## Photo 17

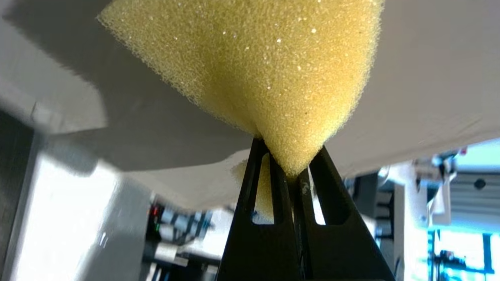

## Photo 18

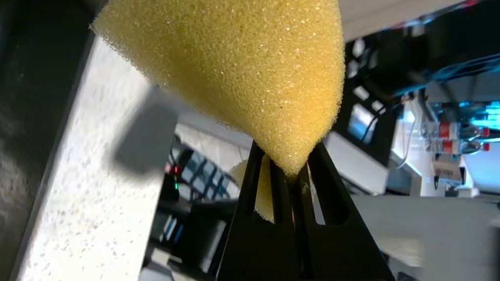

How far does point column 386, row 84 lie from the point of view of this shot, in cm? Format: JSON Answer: {"result_cm": 53}
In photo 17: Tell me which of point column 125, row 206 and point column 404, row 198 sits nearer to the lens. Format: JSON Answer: {"result": "point column 125, row 206"}
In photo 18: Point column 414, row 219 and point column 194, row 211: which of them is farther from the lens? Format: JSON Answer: {"result": "point column 194, row 211"}
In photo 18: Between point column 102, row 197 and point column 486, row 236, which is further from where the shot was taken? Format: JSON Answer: {"result": "point column 102, row 197"}
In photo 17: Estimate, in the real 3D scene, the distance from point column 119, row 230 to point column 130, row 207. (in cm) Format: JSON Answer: {"result_cm": 2}
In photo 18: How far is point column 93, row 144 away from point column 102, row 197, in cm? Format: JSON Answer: {"result_cm": 5}
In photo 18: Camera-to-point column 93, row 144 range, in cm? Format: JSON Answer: {"result_cm": 28}
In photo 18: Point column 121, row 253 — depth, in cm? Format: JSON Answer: {"result_cm": 30}
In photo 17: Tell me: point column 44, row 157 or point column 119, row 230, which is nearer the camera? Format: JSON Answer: {"result": "point column 44, row 157"}
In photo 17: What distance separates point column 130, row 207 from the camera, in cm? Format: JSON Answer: {"result_cm": 29}
